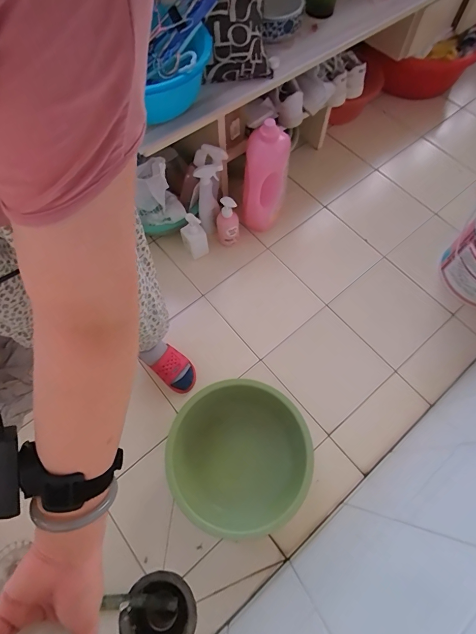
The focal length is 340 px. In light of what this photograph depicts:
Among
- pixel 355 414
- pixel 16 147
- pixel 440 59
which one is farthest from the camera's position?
pixel 440 59

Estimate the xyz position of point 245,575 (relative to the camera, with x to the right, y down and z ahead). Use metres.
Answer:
(0.020, 0.647, 0.857)

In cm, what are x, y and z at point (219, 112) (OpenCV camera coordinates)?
(-4.9, -56.0, 93.8)

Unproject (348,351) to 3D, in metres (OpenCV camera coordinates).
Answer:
(0.343, 0.107, 1.071)

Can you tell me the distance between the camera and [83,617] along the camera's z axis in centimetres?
30.7

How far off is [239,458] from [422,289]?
31.52 inches

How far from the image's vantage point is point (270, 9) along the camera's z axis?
958mm

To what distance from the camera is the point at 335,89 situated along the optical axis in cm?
107.2

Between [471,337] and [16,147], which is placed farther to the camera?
[471,337]

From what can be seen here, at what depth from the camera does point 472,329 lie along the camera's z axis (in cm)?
110.5

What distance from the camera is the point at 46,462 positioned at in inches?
11.47

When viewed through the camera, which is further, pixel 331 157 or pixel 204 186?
pixel 331 157

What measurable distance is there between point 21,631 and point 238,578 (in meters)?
0.685

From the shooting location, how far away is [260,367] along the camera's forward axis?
1051mm

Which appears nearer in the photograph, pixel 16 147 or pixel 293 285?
pixel 16 147

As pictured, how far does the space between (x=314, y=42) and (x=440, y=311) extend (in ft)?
2.994

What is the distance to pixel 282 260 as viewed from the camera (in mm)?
1175

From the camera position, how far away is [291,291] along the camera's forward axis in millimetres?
1143

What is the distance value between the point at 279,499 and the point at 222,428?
0.246 meters

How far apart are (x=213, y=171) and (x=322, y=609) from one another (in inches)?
44.51

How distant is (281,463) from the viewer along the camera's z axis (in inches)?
35.46

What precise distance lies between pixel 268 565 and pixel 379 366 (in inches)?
24.43

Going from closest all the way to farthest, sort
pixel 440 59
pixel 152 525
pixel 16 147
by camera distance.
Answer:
pixel 16 147, pixel 152 525, pixel 440 59
